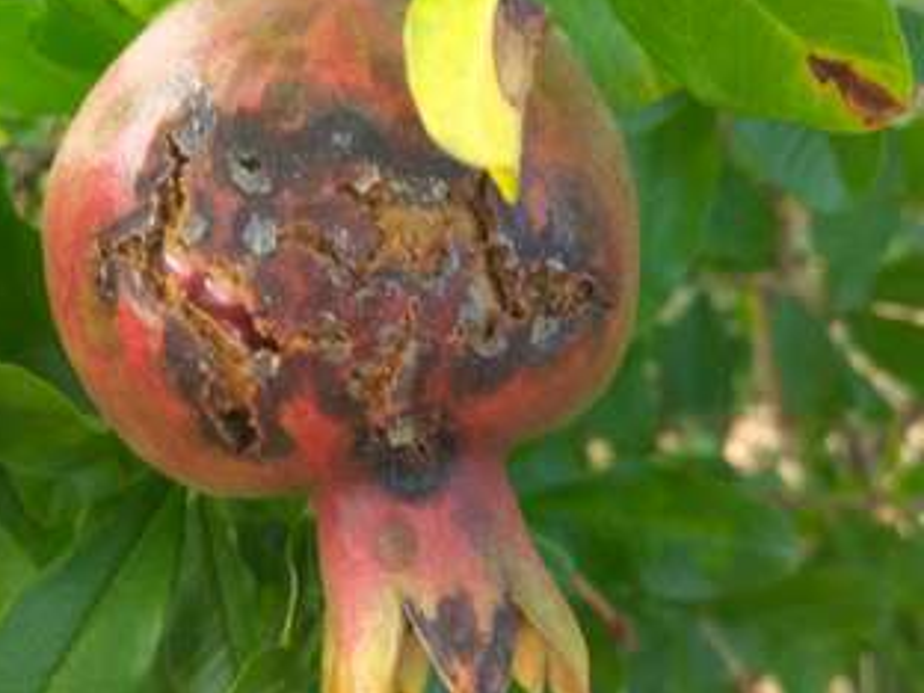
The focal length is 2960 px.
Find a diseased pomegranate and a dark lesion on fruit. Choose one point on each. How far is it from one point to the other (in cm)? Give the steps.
Diseased pomegranate: at (347, 315), depth ~ 34.1 cm
Dark lesion on fruit: at (345, 282), depth ~ 34.0 cm
Offset across the image ~ 0.4 cm
Depth offset = 34.1 - 34.0 = 0.1 cm
Straight-line distance = sqrt(offset across the image**2 + depth offset**2) = sqrt(0.4**2 + 0.1**2) = 0.4 cm
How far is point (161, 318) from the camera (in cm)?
34.7
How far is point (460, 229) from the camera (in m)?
0.34
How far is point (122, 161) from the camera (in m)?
0.35
